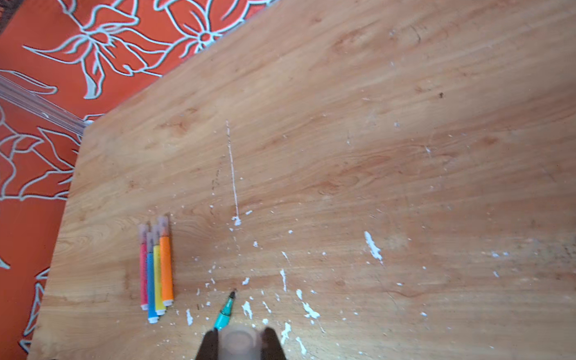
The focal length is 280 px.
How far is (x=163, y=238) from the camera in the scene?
0.41 m

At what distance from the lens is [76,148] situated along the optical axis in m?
0.74

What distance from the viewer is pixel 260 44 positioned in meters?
0.48

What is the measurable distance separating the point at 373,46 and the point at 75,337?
0.67 metres

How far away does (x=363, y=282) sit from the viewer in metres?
0.28

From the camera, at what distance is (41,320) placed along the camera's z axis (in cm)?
51.8

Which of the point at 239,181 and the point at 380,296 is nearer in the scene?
the point at 380,296

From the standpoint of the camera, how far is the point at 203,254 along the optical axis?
15.08 inches

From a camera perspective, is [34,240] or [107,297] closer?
[107,297]

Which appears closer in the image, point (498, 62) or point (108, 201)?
point (498, 62)

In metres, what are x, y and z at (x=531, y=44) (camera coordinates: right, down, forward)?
(0.217, -0.116, 0.297)

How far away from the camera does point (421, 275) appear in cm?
26.8

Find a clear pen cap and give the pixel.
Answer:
[239, 357]

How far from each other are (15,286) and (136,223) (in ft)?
1.28

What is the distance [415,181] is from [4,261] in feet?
2.72

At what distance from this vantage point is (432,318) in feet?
0.83

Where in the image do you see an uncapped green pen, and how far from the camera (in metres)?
(225, 314), 0.324 metres

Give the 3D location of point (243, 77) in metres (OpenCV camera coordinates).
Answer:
(-0.080, -0.166, 0.472)

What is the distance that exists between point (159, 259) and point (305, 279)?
0.24 m
